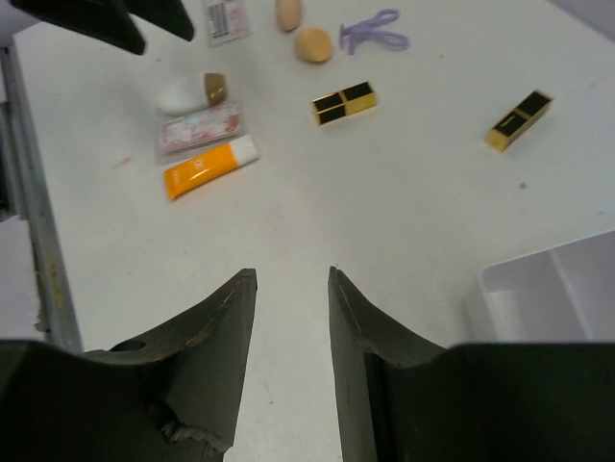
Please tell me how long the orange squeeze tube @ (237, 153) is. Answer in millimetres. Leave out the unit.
115
